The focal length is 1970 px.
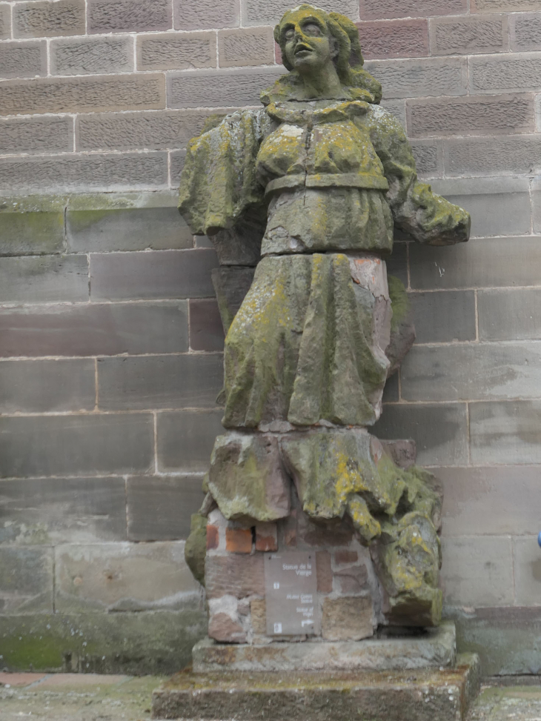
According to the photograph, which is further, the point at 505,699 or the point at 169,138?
the point at 169,138

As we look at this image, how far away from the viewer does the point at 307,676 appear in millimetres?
7250

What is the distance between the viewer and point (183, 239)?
30.7ft

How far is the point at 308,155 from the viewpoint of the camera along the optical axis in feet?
25.5

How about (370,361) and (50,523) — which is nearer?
(370,361)

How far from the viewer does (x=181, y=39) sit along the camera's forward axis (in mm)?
9586

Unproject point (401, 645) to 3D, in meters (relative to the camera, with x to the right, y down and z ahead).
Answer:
(0.49, 1.06, 7.36)

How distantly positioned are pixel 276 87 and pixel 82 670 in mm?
2783

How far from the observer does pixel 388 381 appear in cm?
900

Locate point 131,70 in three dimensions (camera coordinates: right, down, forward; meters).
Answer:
(-0.68, -1.41, 9.61)

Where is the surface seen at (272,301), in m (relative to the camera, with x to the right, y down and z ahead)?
(0.01, -0.22, 7.55)

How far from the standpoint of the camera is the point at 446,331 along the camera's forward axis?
903cm

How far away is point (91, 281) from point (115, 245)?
207mm

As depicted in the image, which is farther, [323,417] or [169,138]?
[169,138]

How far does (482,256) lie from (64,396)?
2.07m

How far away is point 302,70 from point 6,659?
306 centimetres

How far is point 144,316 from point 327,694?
2.87 meters

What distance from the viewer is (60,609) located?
9.08 m

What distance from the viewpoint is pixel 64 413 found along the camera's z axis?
367 inches

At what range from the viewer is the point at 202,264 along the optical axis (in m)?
9.30

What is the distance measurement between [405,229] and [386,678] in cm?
207
